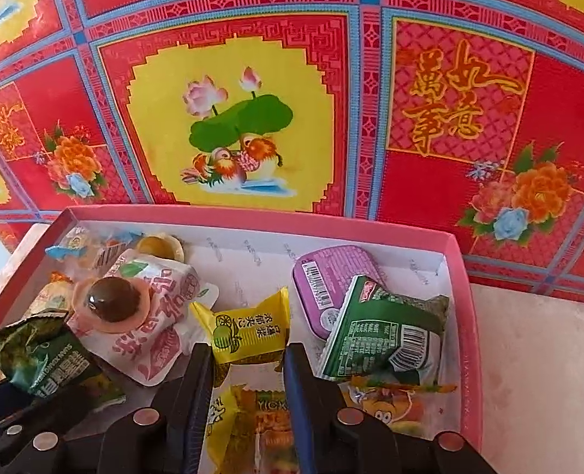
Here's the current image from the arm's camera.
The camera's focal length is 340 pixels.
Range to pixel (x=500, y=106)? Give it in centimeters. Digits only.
12.4
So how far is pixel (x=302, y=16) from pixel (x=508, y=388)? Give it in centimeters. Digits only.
21.0
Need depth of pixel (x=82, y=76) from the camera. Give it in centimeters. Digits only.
15.0
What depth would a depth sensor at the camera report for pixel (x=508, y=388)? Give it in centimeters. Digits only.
14.5
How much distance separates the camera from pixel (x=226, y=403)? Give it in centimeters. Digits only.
12.1
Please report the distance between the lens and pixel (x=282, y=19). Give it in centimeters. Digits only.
12.2
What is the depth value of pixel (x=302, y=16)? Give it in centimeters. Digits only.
11.9
